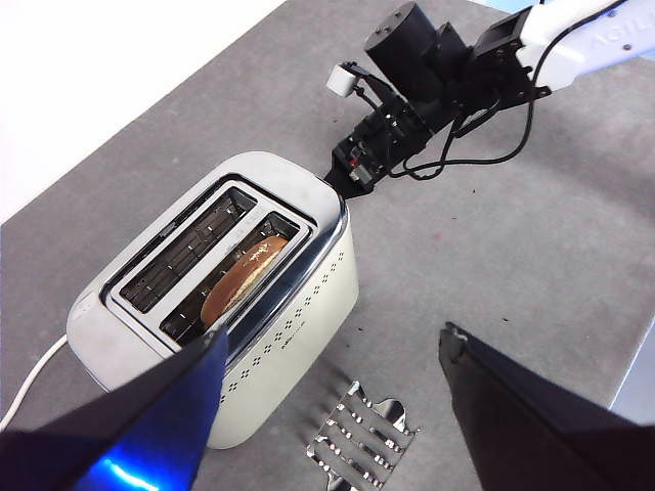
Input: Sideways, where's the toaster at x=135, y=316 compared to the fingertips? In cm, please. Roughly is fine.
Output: It comes to 16 cm left.
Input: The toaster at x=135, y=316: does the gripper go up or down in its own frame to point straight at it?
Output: Go down.
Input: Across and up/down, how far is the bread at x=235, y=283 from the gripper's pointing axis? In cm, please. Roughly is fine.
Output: The gripper should go 8 cm left and 9 cm down.
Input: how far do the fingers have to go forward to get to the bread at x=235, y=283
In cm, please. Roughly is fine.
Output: 24 cm or so.
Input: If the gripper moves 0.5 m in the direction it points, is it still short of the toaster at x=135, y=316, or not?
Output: No.
